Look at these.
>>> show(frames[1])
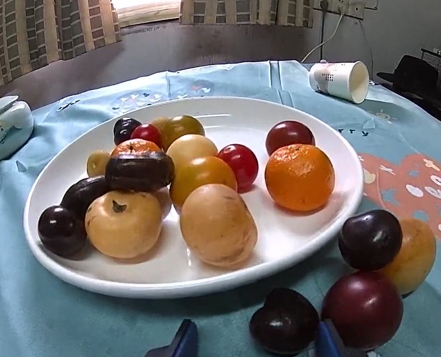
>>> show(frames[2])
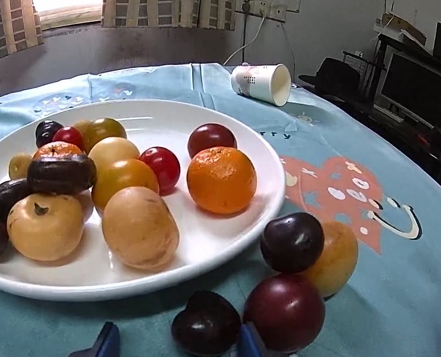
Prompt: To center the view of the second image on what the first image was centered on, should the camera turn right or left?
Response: left

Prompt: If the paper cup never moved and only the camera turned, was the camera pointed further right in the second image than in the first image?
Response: yes

